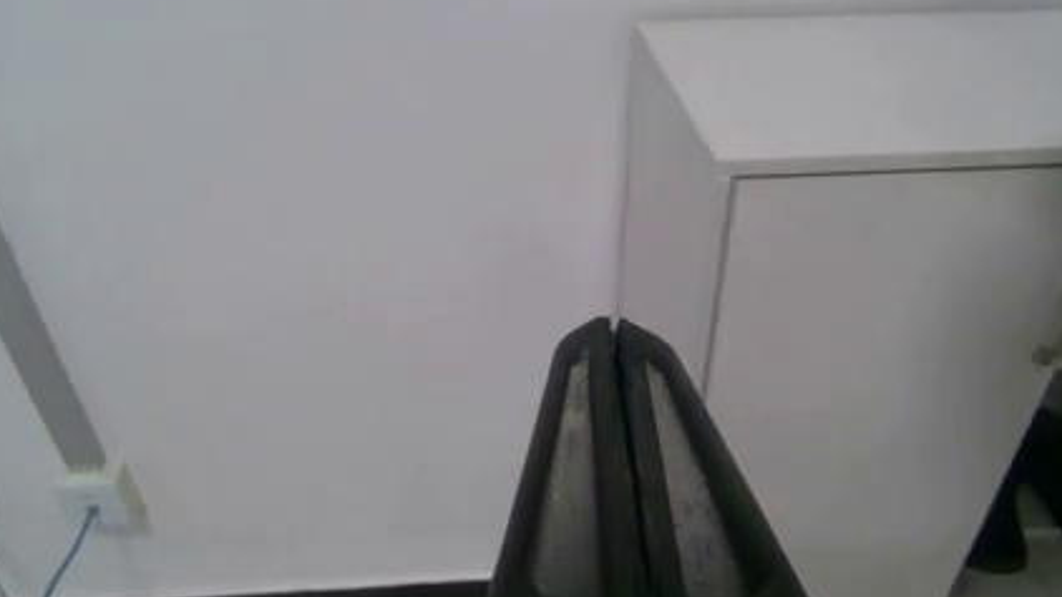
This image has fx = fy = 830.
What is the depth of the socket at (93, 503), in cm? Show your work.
True size ≈ 8.9 cm
Edges: (61, 510), (140, 494)
Size in pixels = √((140 − 61)² + (510 − 494)²) = 81 px
Distance from the camera = focal length × true size ÷ size in pixels = 830 × 8.9 ÷ 81 = 91.2 cm
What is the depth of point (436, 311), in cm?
84.0
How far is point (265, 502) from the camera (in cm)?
99.4
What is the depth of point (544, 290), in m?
0.83
